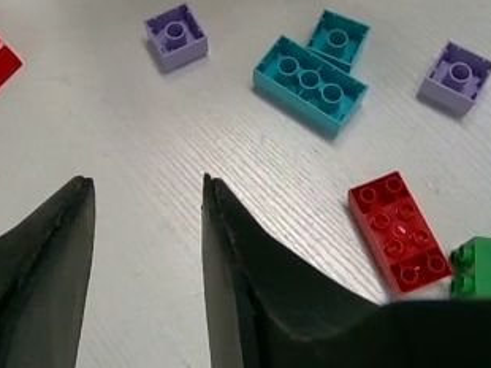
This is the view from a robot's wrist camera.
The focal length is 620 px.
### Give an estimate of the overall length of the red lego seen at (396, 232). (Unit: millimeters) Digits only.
63

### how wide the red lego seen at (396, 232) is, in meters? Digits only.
0.033

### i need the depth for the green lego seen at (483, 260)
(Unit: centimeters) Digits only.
32.1

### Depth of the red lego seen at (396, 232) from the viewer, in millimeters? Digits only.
343

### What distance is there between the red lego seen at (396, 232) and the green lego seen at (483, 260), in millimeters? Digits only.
45

